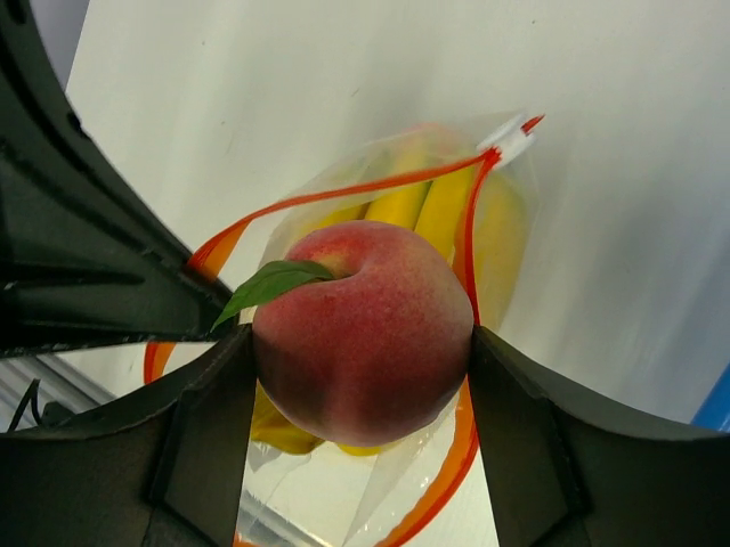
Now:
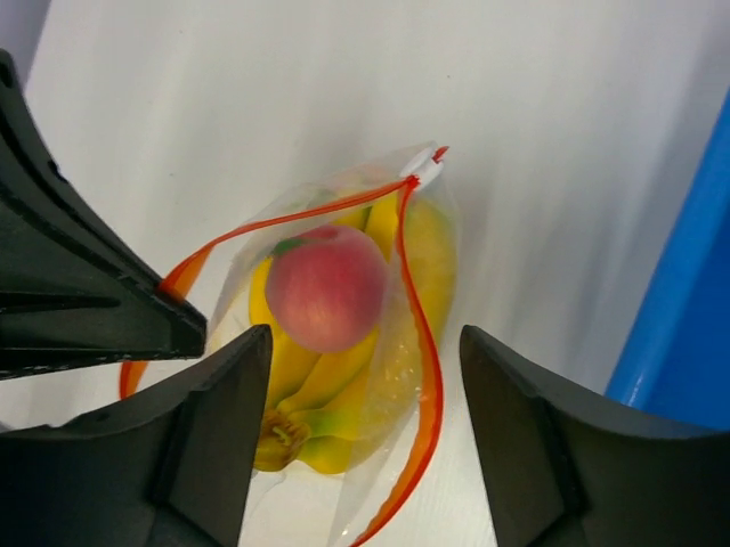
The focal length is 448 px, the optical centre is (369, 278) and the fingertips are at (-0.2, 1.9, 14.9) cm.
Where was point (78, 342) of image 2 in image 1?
[100, 319]
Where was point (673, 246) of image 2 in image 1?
out of view
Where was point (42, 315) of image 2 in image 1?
[61, 289]
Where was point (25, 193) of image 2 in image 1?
[36, 152]
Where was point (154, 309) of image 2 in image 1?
[181, 288]
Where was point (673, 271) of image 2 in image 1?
out of view
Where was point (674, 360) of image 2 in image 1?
out of view
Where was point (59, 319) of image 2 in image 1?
[80, 294]
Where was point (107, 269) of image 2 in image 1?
[129, 242]
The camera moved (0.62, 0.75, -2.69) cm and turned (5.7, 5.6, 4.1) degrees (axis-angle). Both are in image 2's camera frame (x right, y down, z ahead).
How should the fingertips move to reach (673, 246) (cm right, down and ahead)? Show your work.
Same point in image 1: out of view, so can't triangulate
Estimated depth: about 21.8 cm
Right of the camera: about 15.0 cm
Down from the camera: about -1.6 cm
Offset = (right, down, depth) - fingertips = (15.0, -1.6, 21.8) - (-0.2, 1.9, 14.9) = (15.2, -3.5, 6.9) cm
Would the fingertips close on that exact spot? no
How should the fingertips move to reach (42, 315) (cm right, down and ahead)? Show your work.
Same point in image 1: (61, 289)
Lens distortion: small
Without the rotation = (61, 289) rotated by (-5.7, -5.6, -4.1) degrees = (-9, 362)
Shift in x = -9 - 42 = -51 px
Pixels from centre = -9 - 369 = -378 px
Depth = (focal length * move right - pixels from centre * move ahead) / shift = (448 * 0.62 - (-378) * (-2.69)) / (-51) = (277.76 - 1016.82) / (-51) = -739.06 / (-51) = 14.5 cm
Right of the camera = (x - centre x) * depth / focal length = (42 - 369) * 14.5 / 448 = -10.6 cm
Down from the camera = (y - centre y) * depth / focal length = (315 - 278) * 14.5 / 448 = 1.2 cm
Offset = (right, down, depth) - fingertips = (-10.6, 1.2, 14.5) - (-0.2, 1.9, 14.9) = (-10.4, -0.7, -0.4) cm
Would the fingertips close on that exact spot? no
